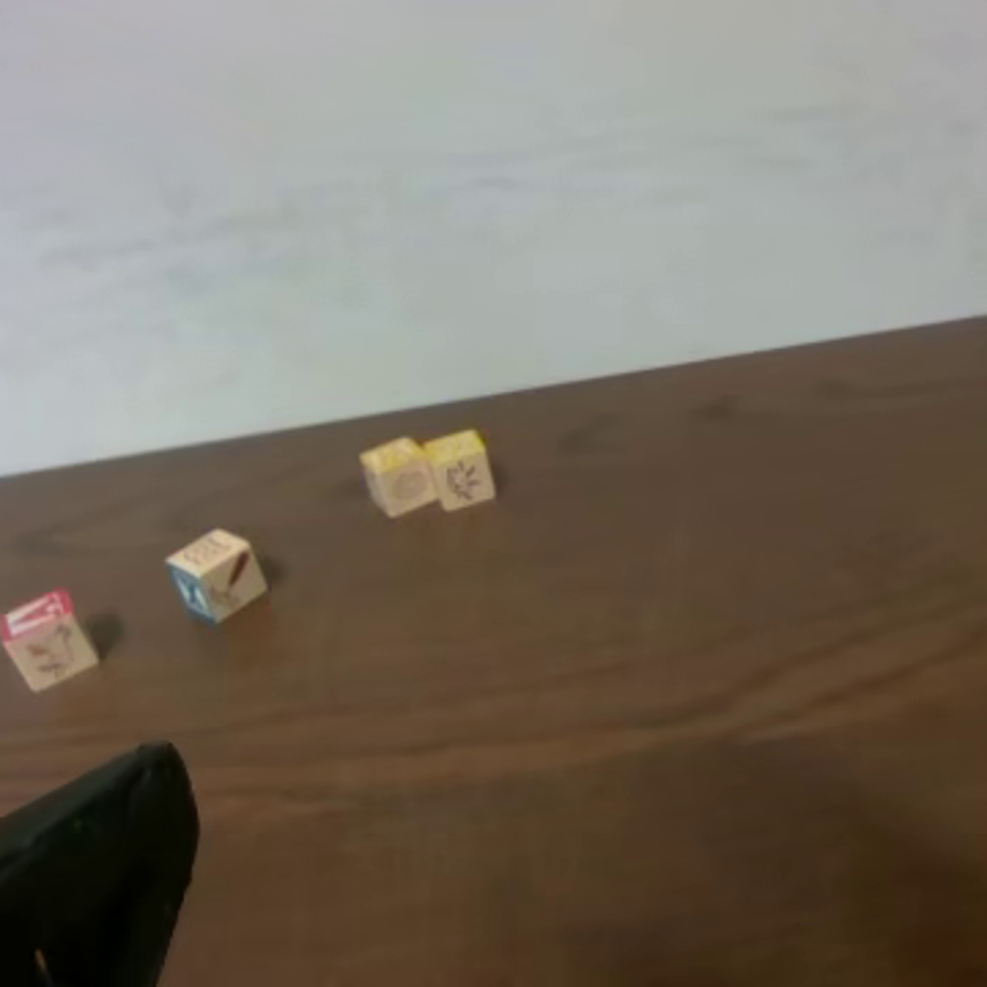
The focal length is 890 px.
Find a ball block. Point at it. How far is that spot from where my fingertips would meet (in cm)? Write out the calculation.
Where the fingertips would meet: pixel (612, 816), depth ≈ 9.5 cm
Ball block: pixel (217, 574), depth ≈ 41.4 cm
Ahead = object depth − fingertip depth = 41.4 − 9.5 = 31.9 cm
Right of the fingertips ≈ -18.5 cm
Down from the fingertips ≈ 0.5 cm
Distance = √(ahead² + right² + down²) = √(31.9² + (-18.5)² + 0.5²) = 36.9 cm
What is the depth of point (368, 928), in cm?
27.6
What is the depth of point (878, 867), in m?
0.268
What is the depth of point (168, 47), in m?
0.491
